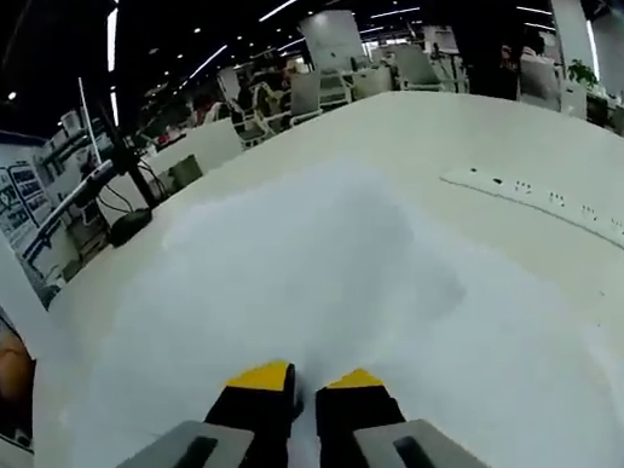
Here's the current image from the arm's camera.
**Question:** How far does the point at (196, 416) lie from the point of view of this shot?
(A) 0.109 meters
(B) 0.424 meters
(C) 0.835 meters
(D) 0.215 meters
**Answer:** A

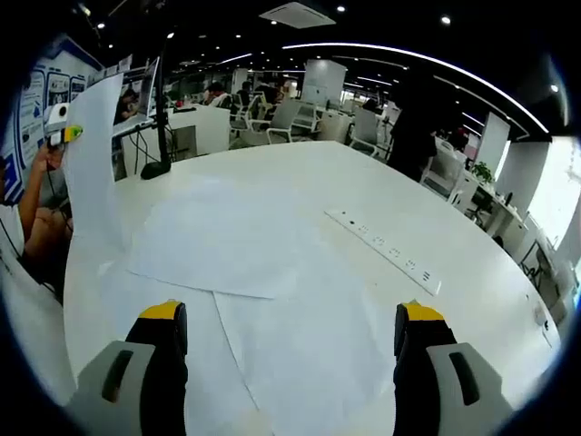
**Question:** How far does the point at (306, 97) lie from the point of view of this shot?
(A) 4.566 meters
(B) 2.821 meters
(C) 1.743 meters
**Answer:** A

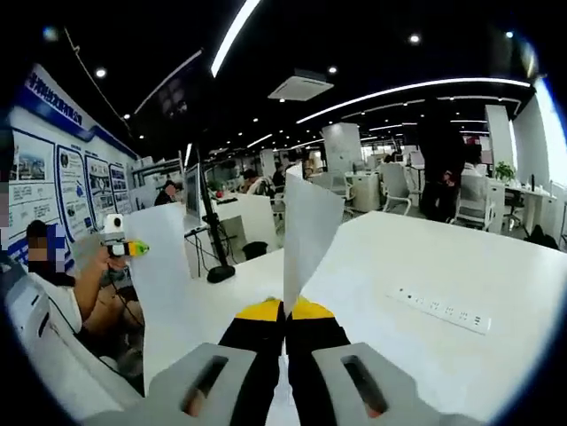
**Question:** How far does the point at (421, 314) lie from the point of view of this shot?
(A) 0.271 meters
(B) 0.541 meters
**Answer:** A

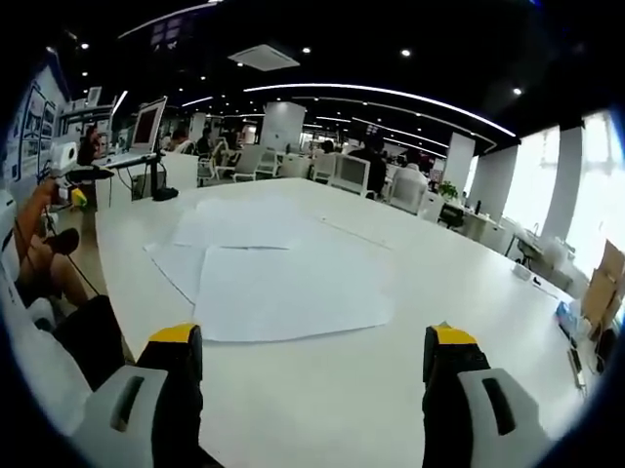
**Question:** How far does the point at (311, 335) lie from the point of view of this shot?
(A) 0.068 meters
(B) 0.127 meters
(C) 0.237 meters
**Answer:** C

